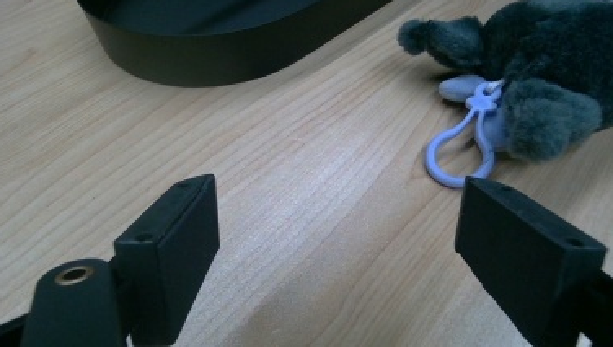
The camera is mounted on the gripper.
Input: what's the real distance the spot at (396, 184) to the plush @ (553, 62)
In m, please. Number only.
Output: 0.078
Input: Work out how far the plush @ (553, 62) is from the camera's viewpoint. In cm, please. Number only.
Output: 14.2
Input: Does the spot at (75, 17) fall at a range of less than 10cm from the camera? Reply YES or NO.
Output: NO
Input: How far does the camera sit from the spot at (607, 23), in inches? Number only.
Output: 5.5
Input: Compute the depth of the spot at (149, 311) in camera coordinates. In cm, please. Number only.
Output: 6.7
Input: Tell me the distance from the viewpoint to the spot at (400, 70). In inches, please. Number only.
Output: 7.8
